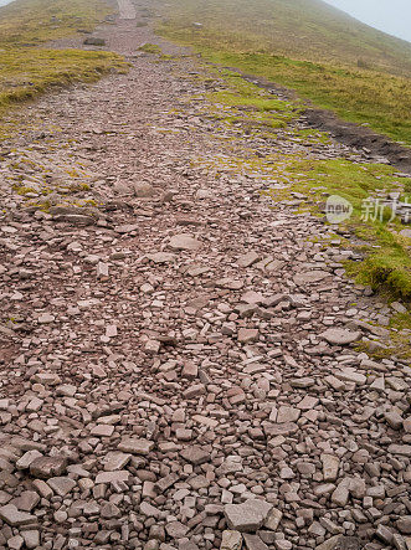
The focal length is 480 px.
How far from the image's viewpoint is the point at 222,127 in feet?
73.4

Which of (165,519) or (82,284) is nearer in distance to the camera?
(165,519)

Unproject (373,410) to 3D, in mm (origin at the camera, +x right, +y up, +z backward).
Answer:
(2463, -1949, -7669)

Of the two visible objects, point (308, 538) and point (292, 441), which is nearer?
point (308, 538)

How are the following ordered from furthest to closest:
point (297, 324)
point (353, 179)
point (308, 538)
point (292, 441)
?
1. point (353, 179)
2. point (297, 324)
3. point (292, 441)
4. point (308, 538)

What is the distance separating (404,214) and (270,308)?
6577mm

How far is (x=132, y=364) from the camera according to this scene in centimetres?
859

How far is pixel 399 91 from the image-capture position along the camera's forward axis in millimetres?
34064

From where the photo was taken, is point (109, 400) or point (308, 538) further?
point (109, 400)

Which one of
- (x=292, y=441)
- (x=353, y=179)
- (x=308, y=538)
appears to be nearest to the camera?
(x=308, y=538)

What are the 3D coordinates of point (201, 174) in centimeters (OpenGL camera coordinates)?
(-14, 361, -1665)

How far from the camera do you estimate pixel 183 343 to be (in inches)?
359

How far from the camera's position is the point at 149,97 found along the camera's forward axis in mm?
27666

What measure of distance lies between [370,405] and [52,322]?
5.81 meters

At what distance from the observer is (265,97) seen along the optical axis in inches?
1138

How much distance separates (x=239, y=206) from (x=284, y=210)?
1.35 m

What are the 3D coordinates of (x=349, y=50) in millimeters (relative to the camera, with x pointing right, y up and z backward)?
(20842, 32631, -66996)

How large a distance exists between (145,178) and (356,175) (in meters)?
7.46

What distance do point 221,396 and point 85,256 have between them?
17.5ft

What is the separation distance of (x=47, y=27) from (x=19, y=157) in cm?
5203

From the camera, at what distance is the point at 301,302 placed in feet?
33.0

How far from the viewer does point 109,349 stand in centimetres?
886

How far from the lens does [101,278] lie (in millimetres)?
10820
